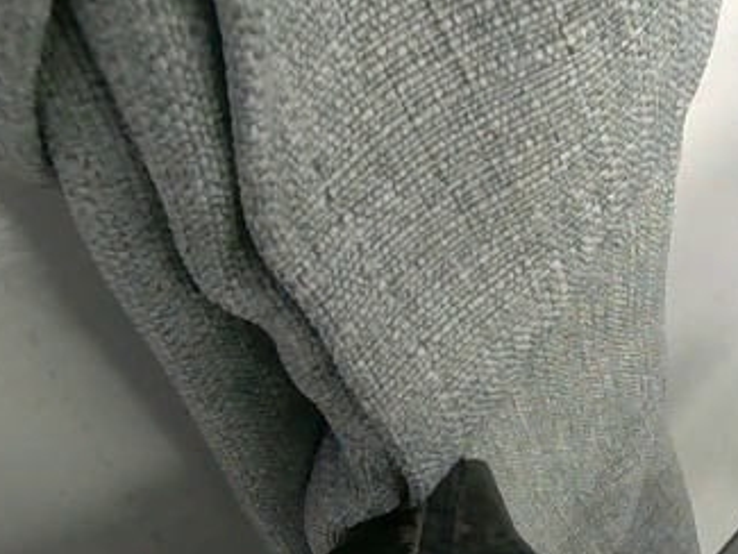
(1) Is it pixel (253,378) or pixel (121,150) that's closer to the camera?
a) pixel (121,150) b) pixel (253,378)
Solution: a)
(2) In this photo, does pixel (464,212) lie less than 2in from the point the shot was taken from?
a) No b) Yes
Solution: a)
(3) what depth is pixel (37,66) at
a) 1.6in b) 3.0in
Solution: b)
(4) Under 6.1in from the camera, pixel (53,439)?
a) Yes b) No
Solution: a)
